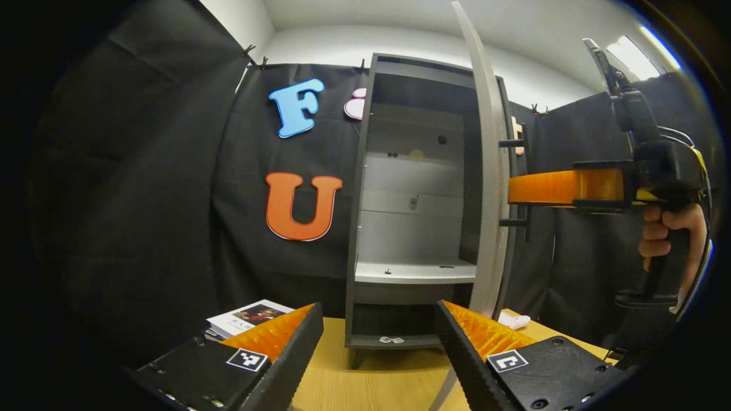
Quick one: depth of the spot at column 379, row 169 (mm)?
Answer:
Around 841 millimetres.
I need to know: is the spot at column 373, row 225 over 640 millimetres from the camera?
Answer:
Yes.
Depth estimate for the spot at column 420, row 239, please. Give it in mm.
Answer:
Around 824 millimetres.
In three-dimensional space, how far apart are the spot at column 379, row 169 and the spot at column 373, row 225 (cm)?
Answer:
Around 23.6 centimetres.
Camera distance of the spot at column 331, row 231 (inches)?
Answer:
Around 37.3 inches.
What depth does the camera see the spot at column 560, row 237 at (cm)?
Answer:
Around 100.8 centimetres.
